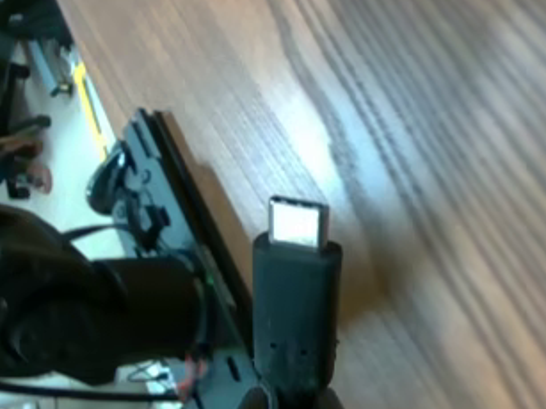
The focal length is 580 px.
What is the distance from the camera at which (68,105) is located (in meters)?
2.369

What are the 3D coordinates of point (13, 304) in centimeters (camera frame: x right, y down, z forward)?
(-11.0, 4.3, 25.0)

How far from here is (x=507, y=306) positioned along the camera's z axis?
0.247m

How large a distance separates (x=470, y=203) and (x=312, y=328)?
19.6cm

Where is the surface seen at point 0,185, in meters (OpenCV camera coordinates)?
(-1.254, -0.086, 2.703)

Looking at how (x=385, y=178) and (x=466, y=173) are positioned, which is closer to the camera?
(x=466, y=173)

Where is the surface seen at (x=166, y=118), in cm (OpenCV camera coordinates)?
(-7.8, -6.3, 42.7)

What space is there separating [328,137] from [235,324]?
11.8cm

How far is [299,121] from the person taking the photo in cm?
33.4

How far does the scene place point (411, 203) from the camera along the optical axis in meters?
0.282

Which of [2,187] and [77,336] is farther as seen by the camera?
[2,187]

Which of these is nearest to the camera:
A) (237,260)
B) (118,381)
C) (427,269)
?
(427,269)

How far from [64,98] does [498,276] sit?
2.378 m

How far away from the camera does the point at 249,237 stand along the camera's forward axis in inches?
14.31

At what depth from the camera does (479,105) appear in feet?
0.847

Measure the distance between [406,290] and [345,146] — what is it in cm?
8.3

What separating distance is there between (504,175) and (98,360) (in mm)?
211

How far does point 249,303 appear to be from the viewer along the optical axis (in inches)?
14.07

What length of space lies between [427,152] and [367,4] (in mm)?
89

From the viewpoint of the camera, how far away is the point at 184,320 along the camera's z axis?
33.0 centimetres

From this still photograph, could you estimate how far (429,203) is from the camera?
27.5 cm

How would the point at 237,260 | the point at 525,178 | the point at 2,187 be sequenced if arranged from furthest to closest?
the point at 2,187 > the point at 237,260 > the point at 525,178

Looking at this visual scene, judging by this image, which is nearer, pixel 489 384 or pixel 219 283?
pixel 489 384
